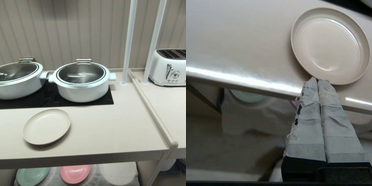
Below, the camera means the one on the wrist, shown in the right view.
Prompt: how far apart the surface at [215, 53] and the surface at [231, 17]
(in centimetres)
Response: 9.0 cm.

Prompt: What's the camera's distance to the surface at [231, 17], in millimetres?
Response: 380 mm.

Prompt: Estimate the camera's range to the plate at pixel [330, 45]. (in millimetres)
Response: 396 mm.

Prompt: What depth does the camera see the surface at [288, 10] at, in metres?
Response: 0.405 m.

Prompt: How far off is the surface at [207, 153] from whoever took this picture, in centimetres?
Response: 103.2 cm.

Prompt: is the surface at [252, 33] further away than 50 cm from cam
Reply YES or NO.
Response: NO.

